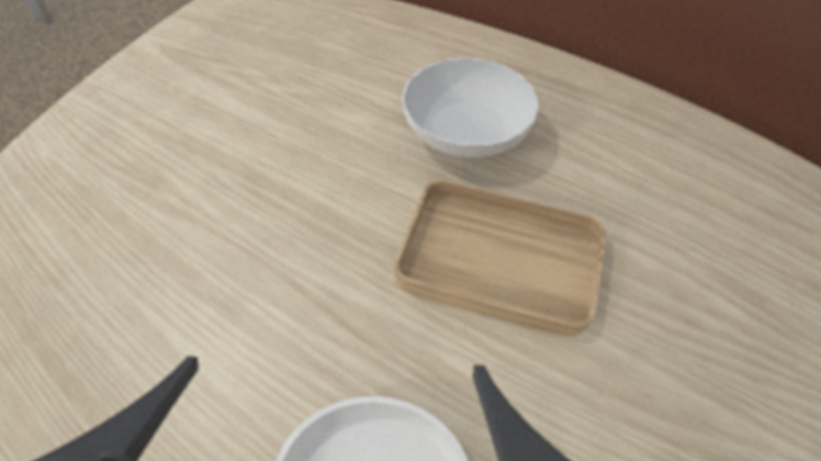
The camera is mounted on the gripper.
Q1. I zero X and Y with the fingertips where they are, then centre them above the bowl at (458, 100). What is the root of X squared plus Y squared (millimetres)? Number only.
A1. 235

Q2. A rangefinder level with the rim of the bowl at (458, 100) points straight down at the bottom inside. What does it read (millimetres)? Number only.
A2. 27

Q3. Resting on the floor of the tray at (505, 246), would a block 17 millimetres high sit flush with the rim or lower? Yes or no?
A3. no

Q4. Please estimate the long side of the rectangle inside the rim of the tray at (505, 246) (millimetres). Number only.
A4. 111

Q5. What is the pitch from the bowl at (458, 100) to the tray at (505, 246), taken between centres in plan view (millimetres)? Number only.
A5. 111

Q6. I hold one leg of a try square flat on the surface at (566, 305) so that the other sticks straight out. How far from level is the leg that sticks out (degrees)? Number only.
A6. 90

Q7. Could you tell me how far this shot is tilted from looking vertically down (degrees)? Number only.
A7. 35

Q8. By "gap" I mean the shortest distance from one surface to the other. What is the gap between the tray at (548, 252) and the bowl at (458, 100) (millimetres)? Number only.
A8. 19

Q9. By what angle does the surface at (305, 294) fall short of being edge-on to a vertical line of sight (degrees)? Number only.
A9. 90

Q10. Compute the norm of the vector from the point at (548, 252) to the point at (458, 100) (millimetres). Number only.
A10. 144

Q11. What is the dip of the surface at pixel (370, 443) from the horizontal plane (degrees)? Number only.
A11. 0

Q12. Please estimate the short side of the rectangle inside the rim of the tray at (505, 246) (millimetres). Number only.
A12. 72

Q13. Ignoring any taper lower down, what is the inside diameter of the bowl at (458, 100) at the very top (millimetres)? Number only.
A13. 92

